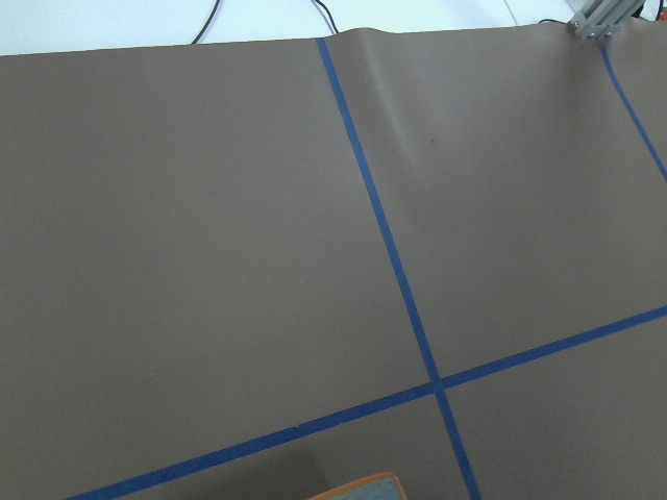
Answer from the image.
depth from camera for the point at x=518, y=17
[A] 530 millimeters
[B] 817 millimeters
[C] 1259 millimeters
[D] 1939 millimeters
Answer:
B
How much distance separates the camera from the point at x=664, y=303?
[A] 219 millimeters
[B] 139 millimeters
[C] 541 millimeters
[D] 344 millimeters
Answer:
C
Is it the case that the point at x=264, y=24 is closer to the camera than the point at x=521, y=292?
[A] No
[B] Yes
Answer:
A
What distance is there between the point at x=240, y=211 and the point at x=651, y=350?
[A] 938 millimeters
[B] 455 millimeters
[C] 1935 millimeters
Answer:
B
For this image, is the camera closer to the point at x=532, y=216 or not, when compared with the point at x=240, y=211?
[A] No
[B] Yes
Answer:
A
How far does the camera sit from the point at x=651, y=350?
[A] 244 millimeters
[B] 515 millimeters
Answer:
B
